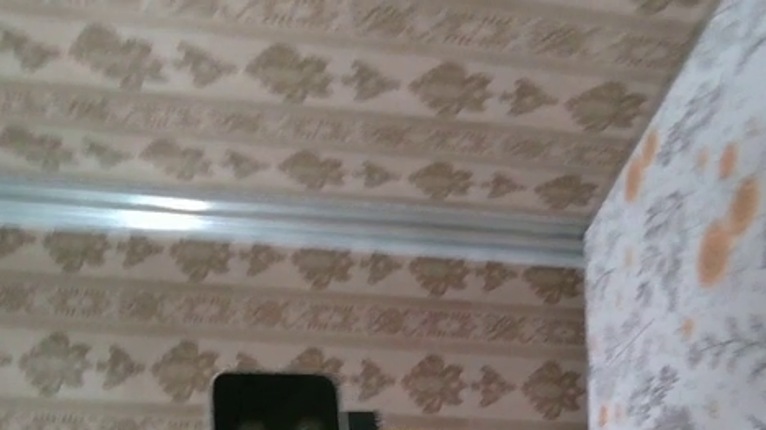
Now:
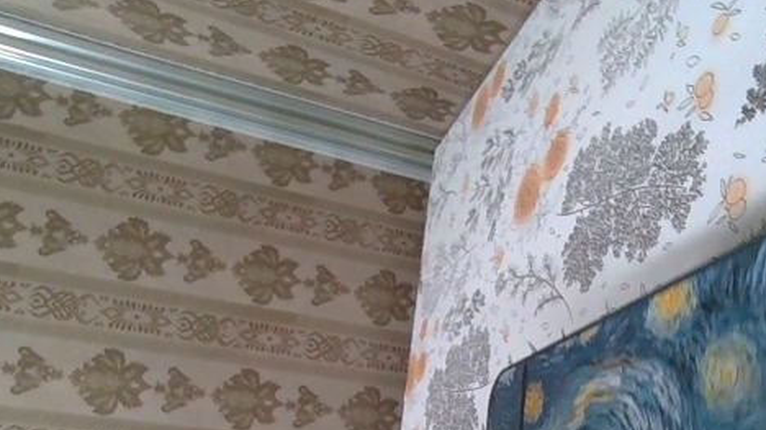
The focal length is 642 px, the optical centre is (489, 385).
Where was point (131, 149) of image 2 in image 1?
[303, 286]
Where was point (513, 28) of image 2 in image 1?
[656, 95]
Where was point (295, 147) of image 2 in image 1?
[447, 258]
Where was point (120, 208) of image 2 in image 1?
[297, 341]
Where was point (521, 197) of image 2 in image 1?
[704, 258]
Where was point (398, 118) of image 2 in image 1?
[543, 210]
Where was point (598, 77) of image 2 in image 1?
out of view
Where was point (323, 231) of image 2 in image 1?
[482, 332]
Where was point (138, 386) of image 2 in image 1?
out of view
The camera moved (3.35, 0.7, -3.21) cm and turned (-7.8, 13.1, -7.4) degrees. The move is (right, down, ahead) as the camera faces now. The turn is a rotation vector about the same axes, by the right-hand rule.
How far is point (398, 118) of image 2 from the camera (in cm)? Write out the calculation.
Match in image 1: (543, 210)
Lens distortion: small
Corrected for the turn = (543, 210) rotated by (7.8, -13.1, 7.4) degrees = (424, 110)
Parallax in x = 424 - 398 = 26 px
Pixels from centre = 424 - 489 = -65 px
Depth = (focal length × move right - pixels from centre × move ahead) / parallax = (642 × 3.35 - (-65) × (-3.21)) / 26 = (2150.7 - 208.65) / 26 = 1942.05 / 26 = 74.7 cm
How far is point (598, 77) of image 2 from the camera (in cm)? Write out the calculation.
Match in image 1: out of view, so can't triangulate
Depth ≈ 35.9 cm
